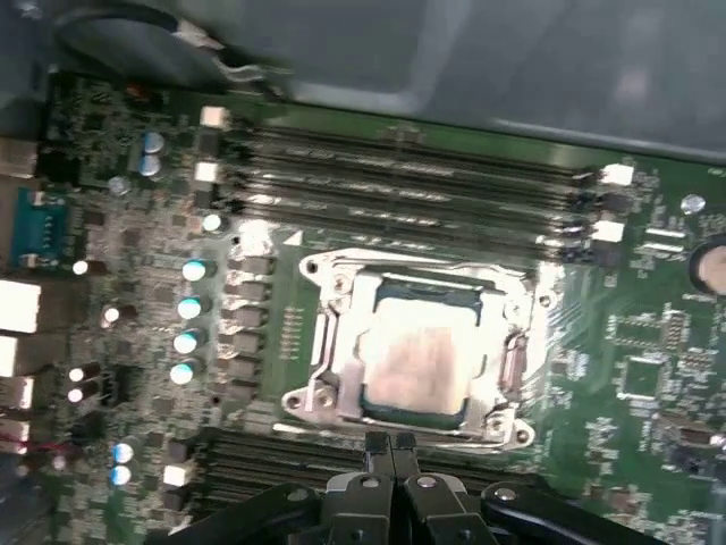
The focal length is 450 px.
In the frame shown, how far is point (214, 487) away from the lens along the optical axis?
0.183 meters

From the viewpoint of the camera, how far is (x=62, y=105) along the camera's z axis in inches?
7.00

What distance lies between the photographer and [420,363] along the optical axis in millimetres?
175

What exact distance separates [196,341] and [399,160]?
4.19 inches

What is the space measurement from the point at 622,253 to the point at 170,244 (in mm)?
182

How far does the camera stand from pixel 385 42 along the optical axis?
0.411ft

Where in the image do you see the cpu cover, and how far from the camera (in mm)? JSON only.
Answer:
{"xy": [340, 283], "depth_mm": 177}

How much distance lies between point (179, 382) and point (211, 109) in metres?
0.104

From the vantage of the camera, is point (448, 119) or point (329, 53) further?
point (448, 119)

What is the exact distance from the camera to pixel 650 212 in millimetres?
178

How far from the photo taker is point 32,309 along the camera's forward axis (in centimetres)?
15.5

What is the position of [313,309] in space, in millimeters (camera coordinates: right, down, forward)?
(-19, 13, 182)

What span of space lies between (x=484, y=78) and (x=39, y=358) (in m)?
0.186

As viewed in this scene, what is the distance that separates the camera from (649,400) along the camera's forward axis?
0.599 feet

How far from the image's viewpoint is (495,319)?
0.574ft

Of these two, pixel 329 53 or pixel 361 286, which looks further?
pixel 361 286

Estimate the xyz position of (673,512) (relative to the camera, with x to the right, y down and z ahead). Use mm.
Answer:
(130, 98, 185)

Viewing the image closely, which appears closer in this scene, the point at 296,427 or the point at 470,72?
the point at 470,72
